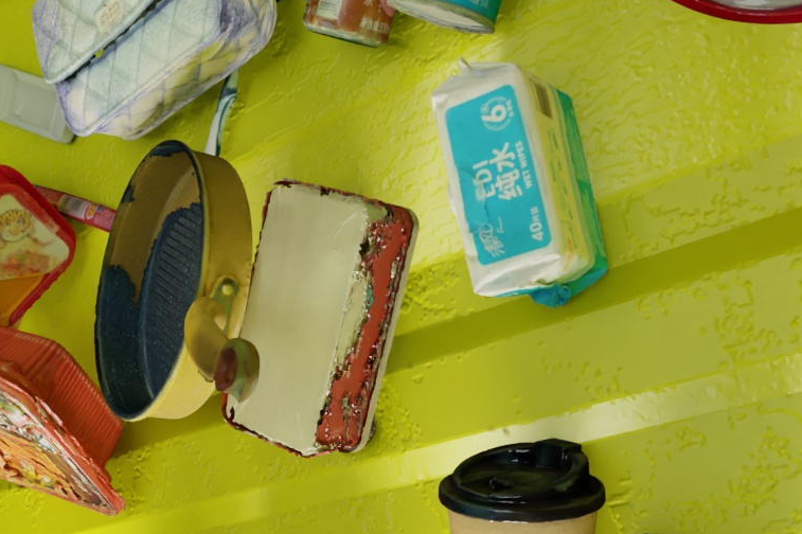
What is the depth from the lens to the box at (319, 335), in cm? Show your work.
Edge pixels: (347, 192), (289, 452)
Actual size across the view ≈ 17.1 cm
Size in pixels = √((347 - 289)² + (452 - 192)²) = 266 px
Focal length ≈ 970 px
Distance = focal length × actual size / size in pixels = 970 × 17.1 / 266 = 62.4 cm
